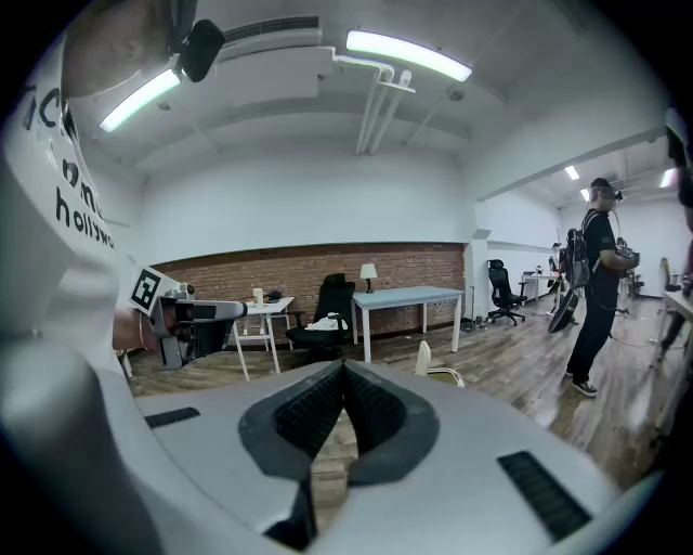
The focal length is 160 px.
Give me the range from the camera to the lid at (x=423, y=357). Use meters. Leave out the unit.
Answer: 0.78
From the camera, how far is point (x=334, y=253) in meters? Leave out the unit.
Answer: 2.21
Is point (x=218, y=364) set back farther from the camera than point (x=423, y=136)? (yes/no)
Answer: no
Determine the distance from the lid at (x=423, y=357) to point (x=218, y=364). Use meters. Leave out the unit.
Answer: 2.28
Order point (x=433, y=267) and point (x=252, y=320) by distance to the camera: which is closest?
Answer: point (x=252, y=320)
Where along the depth axis is point (x=479, y=204), counting from the camera in meters? Leave out the unit.
Answer: 2.16
Camera-to-point (x=198, y=260) range in meters? Leave out the unit.
Answer: 1.92
